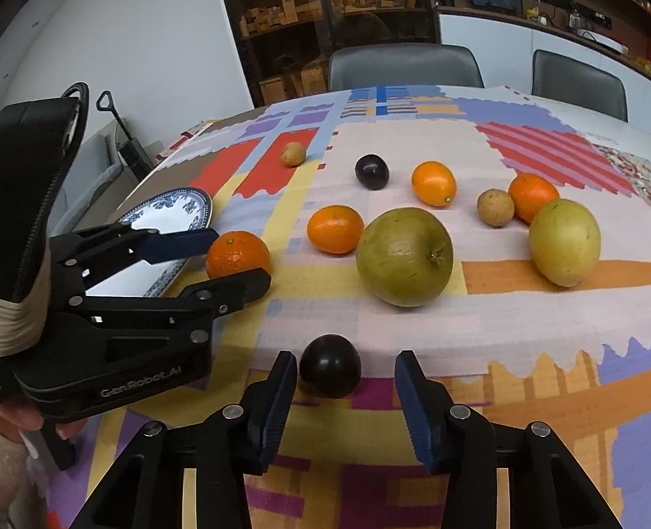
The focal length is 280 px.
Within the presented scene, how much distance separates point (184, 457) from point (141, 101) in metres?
2.123

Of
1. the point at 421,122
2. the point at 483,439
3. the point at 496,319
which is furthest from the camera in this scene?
the point at 421,122

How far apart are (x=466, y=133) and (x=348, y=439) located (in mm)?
338

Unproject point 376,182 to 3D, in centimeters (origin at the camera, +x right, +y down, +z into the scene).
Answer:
(4.1, -6.7, 21.9)

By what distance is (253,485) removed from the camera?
9.4 cm

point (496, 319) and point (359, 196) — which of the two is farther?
point (359, 196)

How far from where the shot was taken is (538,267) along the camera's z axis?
0.427 ft

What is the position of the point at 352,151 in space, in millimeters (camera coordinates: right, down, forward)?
(27, -123, 291)

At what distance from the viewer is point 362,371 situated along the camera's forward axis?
0.125 metres

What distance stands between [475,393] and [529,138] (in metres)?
0.335

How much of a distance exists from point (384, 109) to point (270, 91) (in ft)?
3.346

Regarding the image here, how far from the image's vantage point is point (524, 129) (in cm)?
28.8

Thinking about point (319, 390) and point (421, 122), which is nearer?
point (319, 390)

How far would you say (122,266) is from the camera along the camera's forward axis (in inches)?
5.38

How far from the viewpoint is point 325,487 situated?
90 millimetres

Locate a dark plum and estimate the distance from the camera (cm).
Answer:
(330, 366), 10.7 cm

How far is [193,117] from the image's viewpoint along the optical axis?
1489 mm

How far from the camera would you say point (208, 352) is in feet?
0.316
